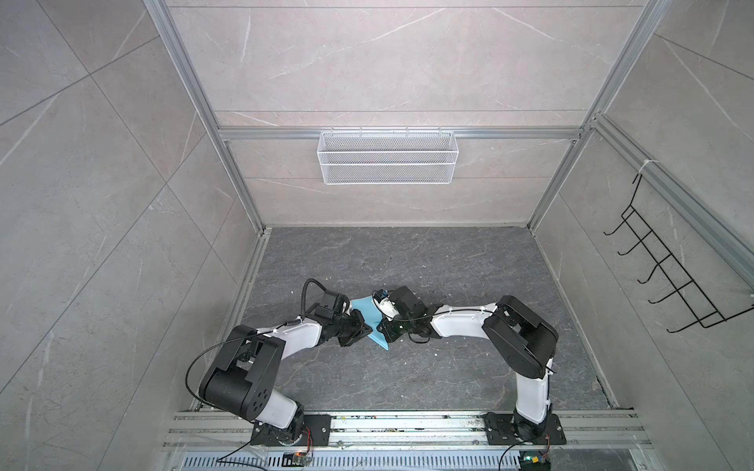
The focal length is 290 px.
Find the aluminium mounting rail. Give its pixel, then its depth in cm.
(199, 431), 75.9 cm
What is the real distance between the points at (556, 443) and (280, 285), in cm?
94.7
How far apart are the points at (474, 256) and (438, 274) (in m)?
0.177
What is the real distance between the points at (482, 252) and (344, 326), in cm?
65.2
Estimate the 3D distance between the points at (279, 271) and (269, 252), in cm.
11.6
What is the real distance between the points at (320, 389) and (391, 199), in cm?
73.6
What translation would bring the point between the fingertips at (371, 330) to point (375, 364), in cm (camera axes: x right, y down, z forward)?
1.5, 8.9, -4.4
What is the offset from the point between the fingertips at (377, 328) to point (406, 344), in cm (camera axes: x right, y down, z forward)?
9.1, 4.2, -3.0
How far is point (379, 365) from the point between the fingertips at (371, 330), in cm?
10.6
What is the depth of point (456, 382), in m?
0.830
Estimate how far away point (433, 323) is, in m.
0.678
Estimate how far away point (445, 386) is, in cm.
82.2
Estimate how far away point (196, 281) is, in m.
0.852
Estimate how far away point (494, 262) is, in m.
1.118
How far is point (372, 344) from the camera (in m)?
0.900
